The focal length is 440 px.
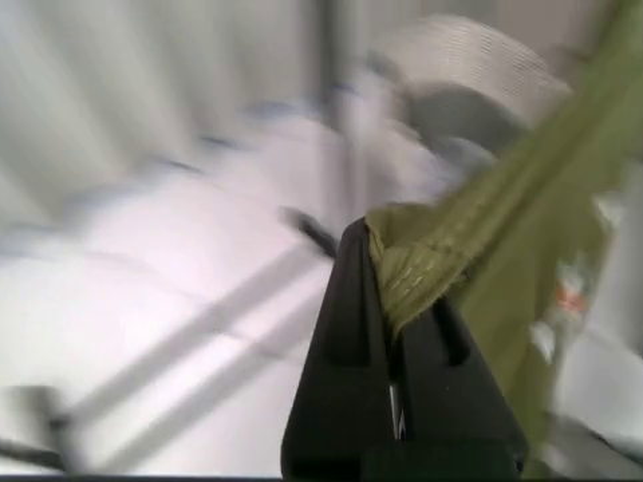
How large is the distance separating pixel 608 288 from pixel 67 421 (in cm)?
125.9

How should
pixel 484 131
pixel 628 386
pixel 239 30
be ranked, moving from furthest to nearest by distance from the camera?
1. pixel 239 30
2. pixel 484 131
3. pixel 628 386

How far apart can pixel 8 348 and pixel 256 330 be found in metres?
0.583

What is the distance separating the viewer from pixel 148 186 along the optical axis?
1.311 m

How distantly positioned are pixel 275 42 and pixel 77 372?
100.6 cm

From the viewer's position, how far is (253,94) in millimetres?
1358

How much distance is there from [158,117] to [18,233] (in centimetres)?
49.0

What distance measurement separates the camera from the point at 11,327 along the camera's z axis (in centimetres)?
106.5

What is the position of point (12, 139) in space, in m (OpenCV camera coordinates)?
(-0.711, -0.234, 1.018)

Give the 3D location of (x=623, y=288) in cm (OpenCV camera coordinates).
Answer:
(73.4, 11.5, 100.9)

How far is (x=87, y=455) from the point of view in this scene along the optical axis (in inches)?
34.46

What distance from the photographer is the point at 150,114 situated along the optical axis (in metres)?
1.189

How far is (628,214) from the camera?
3.726 feet

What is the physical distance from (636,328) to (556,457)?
544 millimetres

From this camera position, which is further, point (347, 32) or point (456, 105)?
point (347, 32)

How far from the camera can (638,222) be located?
1.121 meters

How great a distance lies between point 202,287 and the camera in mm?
1092

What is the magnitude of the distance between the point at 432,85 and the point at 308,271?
0.537 meters

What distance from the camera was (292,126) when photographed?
4.709 feet

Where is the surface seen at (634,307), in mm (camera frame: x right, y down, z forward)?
(737, 156, 977)

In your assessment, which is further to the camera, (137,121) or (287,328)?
(137,121)

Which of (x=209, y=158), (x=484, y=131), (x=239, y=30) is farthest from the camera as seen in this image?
(x=209, y=158)
